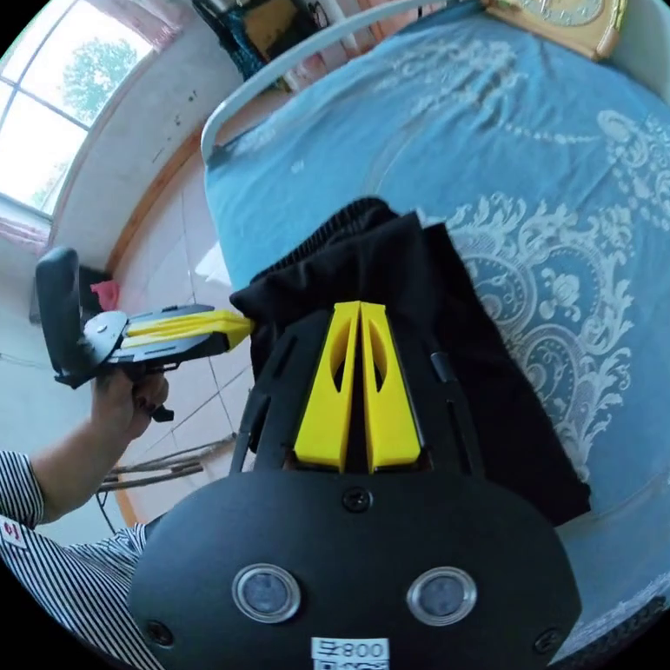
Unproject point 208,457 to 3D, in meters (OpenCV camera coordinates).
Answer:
(-0.837, 0.805, 1.394)

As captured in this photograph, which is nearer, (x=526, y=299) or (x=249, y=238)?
(x=526, y=299)

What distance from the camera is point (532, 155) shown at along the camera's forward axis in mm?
234

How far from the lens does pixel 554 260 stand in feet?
0.750

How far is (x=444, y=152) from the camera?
30.2 centimetres

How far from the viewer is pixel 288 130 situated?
45.4 centimetres

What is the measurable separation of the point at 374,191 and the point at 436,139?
15.1cm

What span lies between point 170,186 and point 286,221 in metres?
3.291

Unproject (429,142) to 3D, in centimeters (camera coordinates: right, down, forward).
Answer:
(15.5, -32.4, 31.3)

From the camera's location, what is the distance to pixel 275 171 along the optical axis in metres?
0.450

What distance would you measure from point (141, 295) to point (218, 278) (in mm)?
1525

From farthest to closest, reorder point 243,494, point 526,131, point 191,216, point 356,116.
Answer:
point 191,216 > point 356,116 > point 526,131 > point 243,494

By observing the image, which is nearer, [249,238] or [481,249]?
[481,249]

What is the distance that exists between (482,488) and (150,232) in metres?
3.583

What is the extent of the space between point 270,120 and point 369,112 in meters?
0.301

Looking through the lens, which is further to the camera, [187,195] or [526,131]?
[187,195]

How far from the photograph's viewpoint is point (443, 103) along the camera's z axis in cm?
30.0

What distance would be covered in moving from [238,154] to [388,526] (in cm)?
74.7

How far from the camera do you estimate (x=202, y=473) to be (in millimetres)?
1410

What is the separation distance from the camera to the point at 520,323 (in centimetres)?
24.8

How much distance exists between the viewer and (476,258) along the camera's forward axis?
0.278m

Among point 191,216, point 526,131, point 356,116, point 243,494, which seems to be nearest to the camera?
point 243,494

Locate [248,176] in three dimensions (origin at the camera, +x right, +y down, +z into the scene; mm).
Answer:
(-213, -363, 483)
